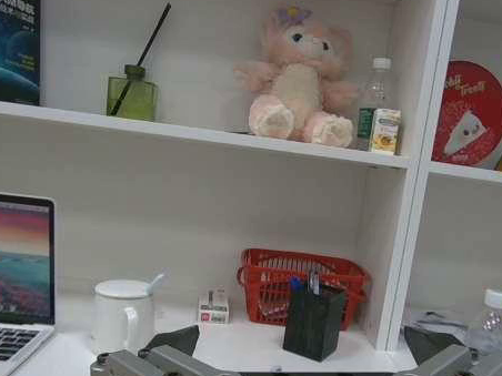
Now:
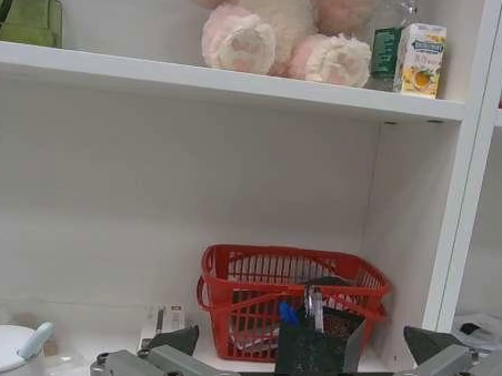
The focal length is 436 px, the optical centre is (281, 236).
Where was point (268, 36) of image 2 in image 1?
[289, 116]
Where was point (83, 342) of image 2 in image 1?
[161, 307]
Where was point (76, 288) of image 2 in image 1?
[151, 276]
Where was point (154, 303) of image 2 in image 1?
[207, 286]
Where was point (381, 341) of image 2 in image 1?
[362, 314]
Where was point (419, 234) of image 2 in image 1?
[385, 241]
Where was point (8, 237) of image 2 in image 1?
[109, 238]
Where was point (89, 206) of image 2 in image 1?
[165, 218]
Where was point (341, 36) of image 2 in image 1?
[333, 115]
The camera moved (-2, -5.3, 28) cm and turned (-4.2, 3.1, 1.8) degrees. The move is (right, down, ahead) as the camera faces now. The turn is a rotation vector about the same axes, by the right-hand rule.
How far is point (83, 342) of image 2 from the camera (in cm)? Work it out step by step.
In image 1: (161, 307)
Lens distortion: small
Corrected for the turn = (161, 307) rotated by (4.2, -3.1, -1.8) degrees = (138, 280)
Shift in y = 280 - 342 = -62 px
Pixels from centre = 280 - 236 = 44 px
Depth = (focal length × move down - pixels from centre × move ahead) / shift = (436 × (-5.3) - 44 × 28) / (-62) = (-2310.8 - 1232) / (-62) = -3542.8 / (-62) = 57.1 cm
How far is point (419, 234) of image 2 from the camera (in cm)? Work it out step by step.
In image 1: (385, 241)
Lens distortion: small
Corrected for the turn = (385, 241) rotated by (4.2, -3.1, -1.8) degrees = (360, 206)
Shift in x = 360 - 419 = -59 px
Pixels from centre = 360 - 281 = 79 px
Depth = (focal length × move right - pixels from centre × move ahead) / shift = (436 × (-2) - 79 × 28) / (-59) = (-872 - 2212) / (-59) = -3084 / (-59) = 52.3 cm
